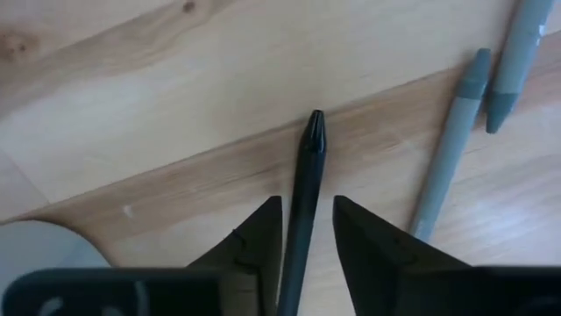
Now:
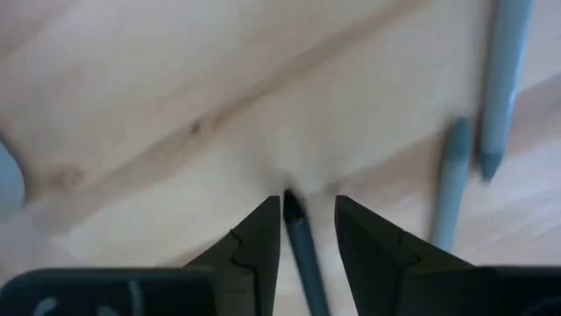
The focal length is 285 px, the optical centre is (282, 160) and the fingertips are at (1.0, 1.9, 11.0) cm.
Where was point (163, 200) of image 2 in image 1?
[135, 96]
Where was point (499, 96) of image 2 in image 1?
[526, 30]
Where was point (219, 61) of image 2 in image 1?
out of view
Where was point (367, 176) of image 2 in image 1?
[369, 108]
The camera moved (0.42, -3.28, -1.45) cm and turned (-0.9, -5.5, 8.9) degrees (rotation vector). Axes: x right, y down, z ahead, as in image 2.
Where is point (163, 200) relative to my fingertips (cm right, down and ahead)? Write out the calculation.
In image 1: (135, 96)
Lens distortion: small
With the camera's turn undone = (135, 96) rotated by (0.9, 5.5, -8.9) degrees = (160, 115)
Shift in y = 115 - 200 = -85 px
Pixels from centre = 115 - 160 = -45 px
Depth = (focal length × move down - pixels from centre × move ahead) / shift = (285 × (-3.28) - (-45) × (-1.45)) / (-85) = (-934.8 - 65.25) / (-85) = -1000.05 / (-85) = 11.8 cm
Right of the camera = (x - centre x) × depth / focal length = (163 - 282) × 11.8 / 285 = -4.9 cm
Down from the camera = (y - centre y) × depth / focal length = (200 - 160) × 11.8 / 285 = 1.7 cm
From the fingertips = (right, down, depth) - fingertips = (-4.9, 1.7, 11.8) - (1.0, 1.9, 11.0) = (-5.9, -0.2, 0.8) cm
Is that point where the fingertips would close? no
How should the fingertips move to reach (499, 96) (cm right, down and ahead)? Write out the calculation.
In image 1: (526, 30)
Lens distortion: small
With the camera's turn undone = (526, 30) rotated by (0.9, 5.5, -8.9) degrees = (553, -30)
Shift in y = -30 - 96 = -126 px
Pixels from centre = -30 - 160 = -190 px
Depth = (focal length × move down - pixels from centre × move ahead) / shift = (285 × (-3.28) - (-190) × (-1.45)) / (-126) = (-934.8 - 275.5) / (-126) = -1210.3 / (-126) = 9.6 cm
Right of the camera = (x - centre x) × depth / focal length = (499 - 282) × 9.6 / 285 = 7.3 cm
Down from the camera = (y - centre y) × depth / focal length = (96 - 160) × 9.6 / 285 = -2.2 cm
From the fingertips = (right, down, depth) - fingertips = (7.3, -2.2, 9.6) - (1.0, 1.9, 11.0) = (6.3, -4.1, -1.4) cm
Is that point where the fingertips would close? no
